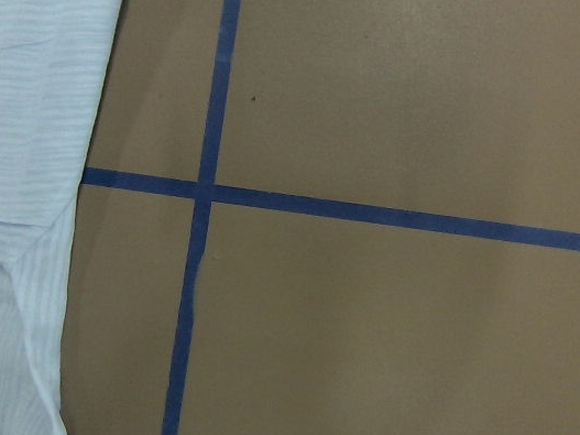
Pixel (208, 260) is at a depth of 29.7 centimetres.
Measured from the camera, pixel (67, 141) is 29.2 centimetres away.
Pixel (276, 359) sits 29.2 centimetres from the camera.
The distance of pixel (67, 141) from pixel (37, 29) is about 7.2 centimetres.
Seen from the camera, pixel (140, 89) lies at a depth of 30.3 centimetres.
